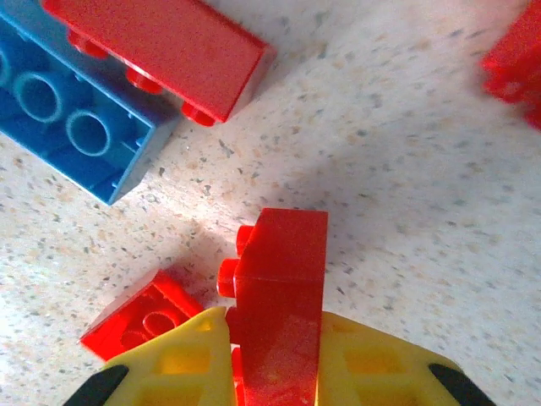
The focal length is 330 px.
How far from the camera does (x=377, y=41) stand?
3.77 inches

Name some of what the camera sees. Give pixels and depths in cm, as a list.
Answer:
- long red brick (161, 46): 7.3 cm
- small red brick (144, 321): 12.2 cm
- blue brick (76, 118): 9.3 cm

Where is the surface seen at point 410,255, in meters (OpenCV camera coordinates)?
(0.052, 0.018, 0.123)

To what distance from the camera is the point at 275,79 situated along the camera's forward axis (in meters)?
0.10

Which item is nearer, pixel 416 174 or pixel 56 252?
pixel 416 174

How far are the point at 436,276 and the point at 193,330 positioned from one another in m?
0.09

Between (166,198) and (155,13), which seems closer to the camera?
(155,13)

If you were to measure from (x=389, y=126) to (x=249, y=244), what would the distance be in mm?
61

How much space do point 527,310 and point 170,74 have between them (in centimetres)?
15.1

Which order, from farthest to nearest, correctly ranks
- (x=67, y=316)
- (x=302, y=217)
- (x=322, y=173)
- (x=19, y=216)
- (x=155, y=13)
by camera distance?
(x=67, y=316) → (x=19, y=216) → (x=322, y=173) → (x=302, y=217) → (x=155, y=13)

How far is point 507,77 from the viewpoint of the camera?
86 millimetres

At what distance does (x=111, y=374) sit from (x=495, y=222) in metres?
0.12

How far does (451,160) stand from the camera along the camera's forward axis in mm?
107

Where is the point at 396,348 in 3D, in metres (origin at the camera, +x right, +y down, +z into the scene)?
(0.026, 0.029, 0.068)

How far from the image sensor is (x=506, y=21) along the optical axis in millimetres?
90

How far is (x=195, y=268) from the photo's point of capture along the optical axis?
137 mm

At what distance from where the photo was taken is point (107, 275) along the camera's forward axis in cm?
14.4

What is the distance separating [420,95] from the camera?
0.10 meters
